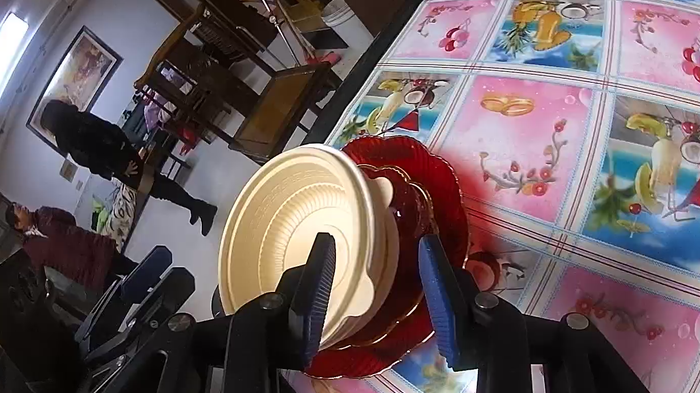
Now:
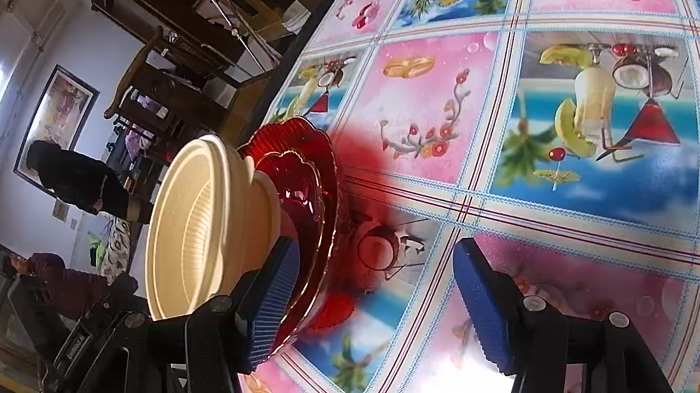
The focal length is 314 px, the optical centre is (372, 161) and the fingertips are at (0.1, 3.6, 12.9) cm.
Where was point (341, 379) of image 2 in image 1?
[431, 388]
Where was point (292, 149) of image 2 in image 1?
[394, 166]
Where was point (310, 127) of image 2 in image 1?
[423, 149]
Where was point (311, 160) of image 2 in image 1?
[418, 181]
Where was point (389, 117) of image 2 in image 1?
[489, 149]
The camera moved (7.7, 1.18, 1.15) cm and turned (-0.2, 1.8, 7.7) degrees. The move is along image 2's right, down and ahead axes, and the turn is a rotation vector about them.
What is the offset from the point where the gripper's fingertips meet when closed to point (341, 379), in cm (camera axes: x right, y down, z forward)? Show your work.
Same point in image 1: (431, 388)
Lens distortion: too large to triangulate
Depth ≈ 16.6 cm
Right of the camera ≈ -2.0 cm
Down from the camera ≈ 14.0 cm
Offset = (right, down, depth) − fingertips = (-2.0, 14.0, 16.6) − (0.1, 3.6, 12.9) = (-2.1, 10.4, 3.7) cm
Between the fingers? no
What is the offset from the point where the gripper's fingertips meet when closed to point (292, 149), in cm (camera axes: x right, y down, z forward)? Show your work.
Same point in image 1: (394, 166)
Lens distortion: small
Corrected for the turn = (394, 166) rotated by (0.2, -1.8, -7.7) degrees = (385, 163)
Shift in x = 385 − 292 = 93 px
Pixels from centre = 385 − 372 = 13 px
Depth = (focal length × move right − pixels from centre × move ahead) ÷ shift = (314 × 7.7 − 13 × 1.15) ÷ 93 = (2417.8 − 14.95) ÷ 93 = 2402.85 ÷ 93 = 25.8 cm
Right of the camera ≈ -6.8 cm
Down from the camera ≈ -1.0 cm
Offset = (right, down, depth) − fingertips = (-6.8, -1.0, 25.8) − (0.1, 3.6, 12.9) = (-6.9, -4.6, 12.9) cm
Between the fingers? no
